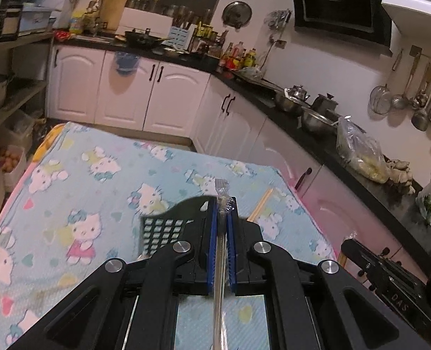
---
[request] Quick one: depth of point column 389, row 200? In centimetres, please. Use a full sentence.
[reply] Point column 389, row 200 lies at roughly 48.7 cm from the camera.
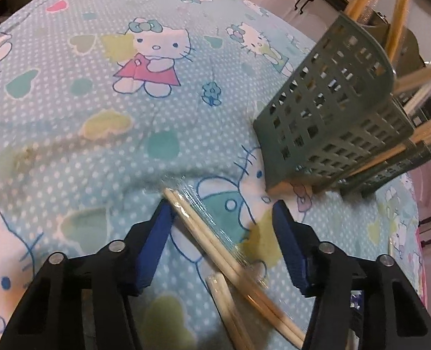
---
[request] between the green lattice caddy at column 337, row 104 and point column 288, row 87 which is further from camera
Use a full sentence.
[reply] When the green lattice caddy at column 337, row 104 and point column 288, row 87 are compared by camera distance, the farther is point column 288, row 87.
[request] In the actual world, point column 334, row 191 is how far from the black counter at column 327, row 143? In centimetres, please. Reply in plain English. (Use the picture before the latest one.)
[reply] Straight-line distance, point column 334, row 191 to the black counter at column 327, row 143: 19.6 cm.
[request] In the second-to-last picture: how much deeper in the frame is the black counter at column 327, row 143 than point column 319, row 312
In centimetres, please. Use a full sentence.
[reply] Compared with point column 319, row 312, the black counter at column 327, row 143 is farther from the lens by 65.6 cm.
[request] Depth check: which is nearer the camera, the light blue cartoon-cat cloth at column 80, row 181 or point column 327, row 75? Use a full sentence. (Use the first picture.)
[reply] The light blue cartoon-cat cloth at column 80, row 181 and point column 327, row 75 differ in depth, and the closer of them is the light blue cartoon-cat cloth at column 80, row 181.
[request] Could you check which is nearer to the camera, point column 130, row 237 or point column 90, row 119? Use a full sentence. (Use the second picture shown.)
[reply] Checking point column 130, row 237 against point column 90, row 119, the one with less depth is point column 130, row 237.
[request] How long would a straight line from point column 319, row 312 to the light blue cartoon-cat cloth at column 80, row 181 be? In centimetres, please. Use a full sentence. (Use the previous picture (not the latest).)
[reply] The Euclidean distance from point column 319, row 312 to the light blue cartoon-cat cloth at column 80, row 181 measures 49.4 cm.
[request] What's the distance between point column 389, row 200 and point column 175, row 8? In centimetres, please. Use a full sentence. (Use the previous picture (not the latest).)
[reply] The real-world distance between point column 389, row 200 and point column 175, row 8 is approximately 216.6 cm.
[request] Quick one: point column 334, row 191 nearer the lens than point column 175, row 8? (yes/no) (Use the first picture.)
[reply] Yes.
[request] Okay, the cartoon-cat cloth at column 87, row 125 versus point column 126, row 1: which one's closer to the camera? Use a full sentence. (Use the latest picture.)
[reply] Between the cartoon-cat cloth at column 87, row 125 and point column 126, row 1, the lens is nearest to the cartoon-cat cloth at column 87, row 125.
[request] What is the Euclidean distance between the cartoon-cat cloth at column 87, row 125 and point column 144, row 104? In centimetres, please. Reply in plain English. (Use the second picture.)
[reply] Straight-line distance, the cartoon-cat cloth at column 87, row 125 to point column 144, row 104: 4.3 cm.
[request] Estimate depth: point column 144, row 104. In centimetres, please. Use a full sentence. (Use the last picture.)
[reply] The scene depth at point column 144, row 104 is 13.7 cm.
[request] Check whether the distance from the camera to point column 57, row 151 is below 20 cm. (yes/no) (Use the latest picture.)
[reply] Yes.
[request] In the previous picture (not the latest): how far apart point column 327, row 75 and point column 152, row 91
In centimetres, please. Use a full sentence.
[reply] Point column 327, row 75 and point column 152, row 91 are 126.1 cm apart.
